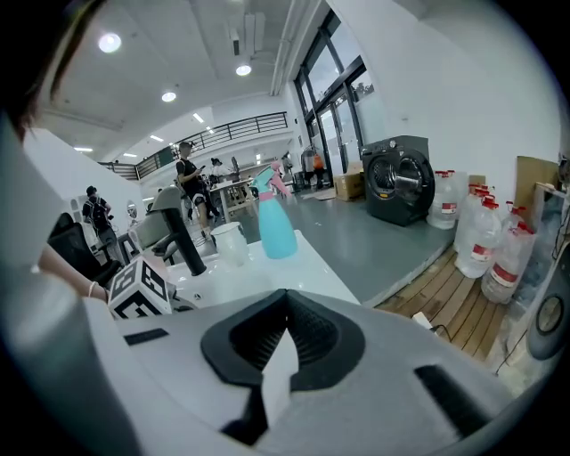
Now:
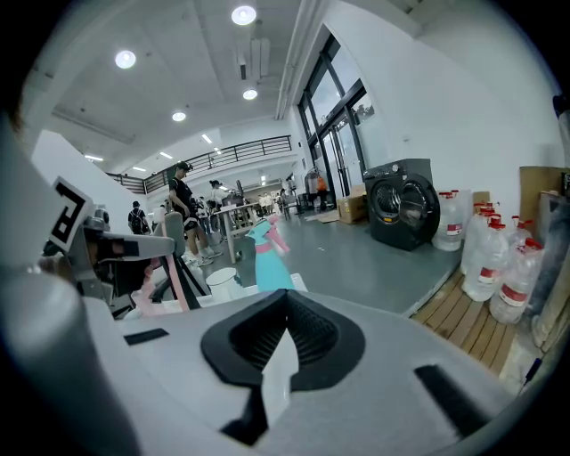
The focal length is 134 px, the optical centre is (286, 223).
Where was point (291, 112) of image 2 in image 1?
[287, 88]
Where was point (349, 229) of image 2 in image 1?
[346, 206]
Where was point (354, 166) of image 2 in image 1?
[352, 143]
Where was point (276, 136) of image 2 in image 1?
[271, 113]
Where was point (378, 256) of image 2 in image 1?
[374, 230]
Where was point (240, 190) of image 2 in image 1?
[236, 167]
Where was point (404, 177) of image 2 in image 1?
[401, 153]
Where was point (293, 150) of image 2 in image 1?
[289, 127]
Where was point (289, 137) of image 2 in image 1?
[284, 114]
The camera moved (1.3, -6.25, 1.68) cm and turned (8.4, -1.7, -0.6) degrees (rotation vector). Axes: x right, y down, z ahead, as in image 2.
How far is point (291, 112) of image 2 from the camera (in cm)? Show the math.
Same point in image 1: (287, 88)
Lens distortion: too large to triangulate
Estimated depth: about 460.3 cm
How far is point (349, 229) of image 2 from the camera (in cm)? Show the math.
Same point in image 1: (346, 206)
Lens distortion: small
With the camera's turn undone = (346, 206) rotated by (-8.4, 1.7, 0.6) degrees = (350, 226)
Disparity in y = 226 - 229 = -3 px, too small to triangulate
Estimated depth: about 206.7 cm
